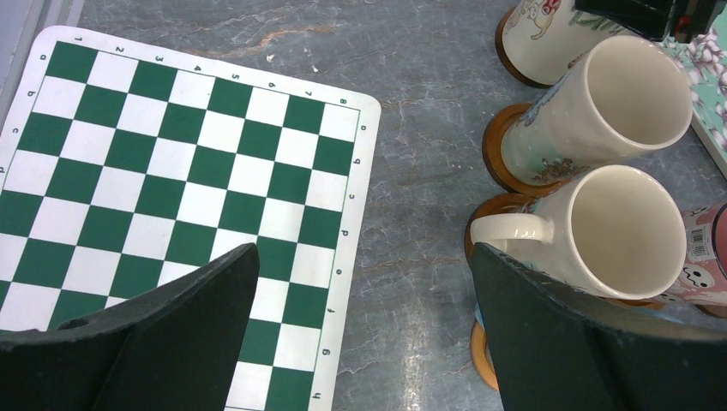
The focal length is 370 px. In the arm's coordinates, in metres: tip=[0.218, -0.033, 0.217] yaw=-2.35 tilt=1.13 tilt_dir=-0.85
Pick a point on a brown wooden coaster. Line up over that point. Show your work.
Brown wooden coaster: pixel (506, 64)
Spot straight below the gripper: (330, 279)
Gap right in the picture ≈ 0.195 m
Gap up in the picture ≈ 0.246 m
Picture right, in the arm's axes = (cos(yaw), sin(yaw)) = (cos(-2.35), sin(-2.35)) = (-0.703, -0.711)
Picture up, in the arm's axes = (-sin(yaw), cos(yaw)) = (0.711, -0.703)
Move = gap right * picture right + gap up * picture up = 0.195 * (-0.703, -0.711) + 0.246 * (0.711, -0.703) = (0.038, -0.312) m
New position = tip + move = (0.218, -0.033) + (0.038, -0.312) = (0.256, -0.345) m
Length of the move = sqrt(0.038^2 + (-0.312)^2) = 0.314 m
Already lined up (within 0.02 m)? 0.314 >= 0.02, so no
